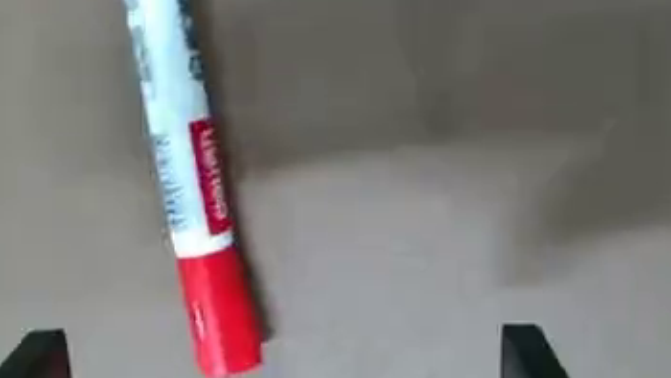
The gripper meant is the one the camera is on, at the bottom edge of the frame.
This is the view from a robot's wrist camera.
- vertical aim offset for the red cap at (219, 302), gripper frame: up 0.5 centimeters
- the red cap at (219, 302) offset from the fingertips along pointing direction: 2.4 centimeters
- side shift to align with the red cap at (219, 302): left 1.8 centimeters
